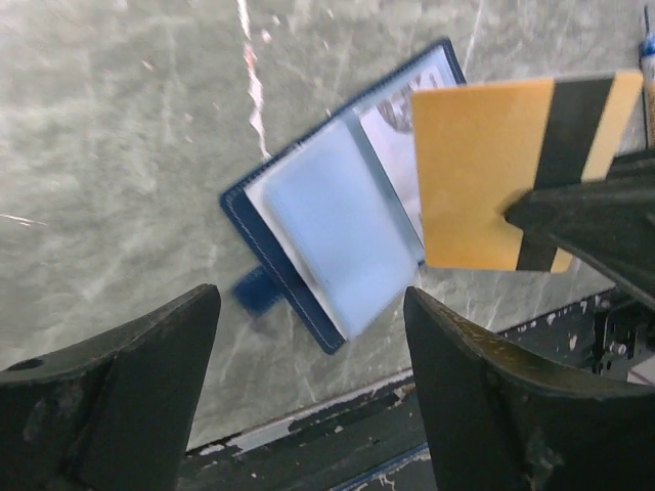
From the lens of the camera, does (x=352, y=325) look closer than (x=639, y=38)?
Yes

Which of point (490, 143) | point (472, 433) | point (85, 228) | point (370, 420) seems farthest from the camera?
point (370, 420)

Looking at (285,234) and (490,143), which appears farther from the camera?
(285,234)

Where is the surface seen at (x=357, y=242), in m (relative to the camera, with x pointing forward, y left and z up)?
(0.210, -0.016, 0.003)

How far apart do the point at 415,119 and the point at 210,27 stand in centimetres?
11.2

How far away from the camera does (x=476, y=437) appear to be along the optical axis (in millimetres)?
79

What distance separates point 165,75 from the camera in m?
0.17

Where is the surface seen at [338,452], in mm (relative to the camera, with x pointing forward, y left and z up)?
(244, -7, -125)

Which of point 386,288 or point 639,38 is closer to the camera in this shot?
point 386,288

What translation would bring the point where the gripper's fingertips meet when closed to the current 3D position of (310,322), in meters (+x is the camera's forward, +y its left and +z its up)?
(0.066, 0.010, -0.021)

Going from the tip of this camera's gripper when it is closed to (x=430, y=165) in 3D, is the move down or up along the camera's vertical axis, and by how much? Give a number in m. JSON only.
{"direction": "up", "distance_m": 0.045}

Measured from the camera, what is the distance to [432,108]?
0.362ft

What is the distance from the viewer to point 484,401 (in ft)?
0.24

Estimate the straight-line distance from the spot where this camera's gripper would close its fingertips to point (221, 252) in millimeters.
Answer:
69

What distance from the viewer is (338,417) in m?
0.24

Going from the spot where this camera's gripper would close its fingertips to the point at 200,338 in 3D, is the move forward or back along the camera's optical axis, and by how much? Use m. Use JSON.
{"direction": "back", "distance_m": 0.019}

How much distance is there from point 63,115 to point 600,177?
18.9 cm

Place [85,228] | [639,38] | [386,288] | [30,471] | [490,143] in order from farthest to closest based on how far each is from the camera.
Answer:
[639,38], [386,288], [85,228], [490,143], [30,471]

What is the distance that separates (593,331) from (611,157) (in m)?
0.29

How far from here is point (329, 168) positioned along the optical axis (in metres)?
0.20

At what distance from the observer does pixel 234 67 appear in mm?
179

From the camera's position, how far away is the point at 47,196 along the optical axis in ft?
0.52

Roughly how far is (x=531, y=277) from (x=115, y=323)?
0.27 m

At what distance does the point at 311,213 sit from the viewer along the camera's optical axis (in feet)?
0.65

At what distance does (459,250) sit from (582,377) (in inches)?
3.44

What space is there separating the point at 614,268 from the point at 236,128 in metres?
0.16

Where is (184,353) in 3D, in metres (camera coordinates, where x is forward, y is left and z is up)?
(0.116, 0.041, -0.031)
